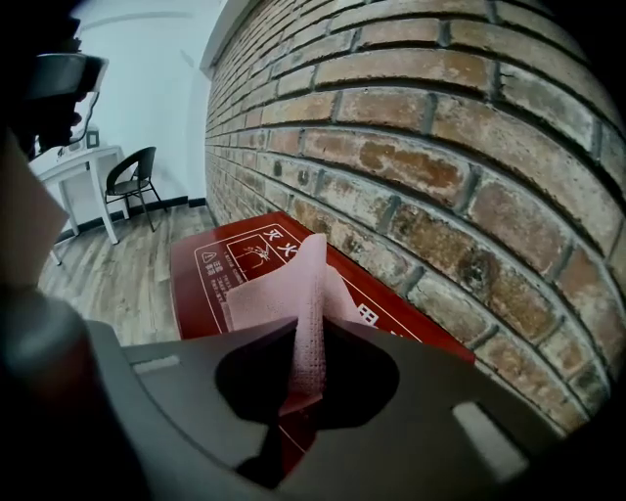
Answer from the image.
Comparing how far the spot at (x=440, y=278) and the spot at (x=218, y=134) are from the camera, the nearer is the spot at (x=440, y=278).
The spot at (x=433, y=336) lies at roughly eleven centimetres from the camera.
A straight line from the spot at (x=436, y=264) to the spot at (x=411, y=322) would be seven centimetres long.
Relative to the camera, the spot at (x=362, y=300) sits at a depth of fourteen centimetres.
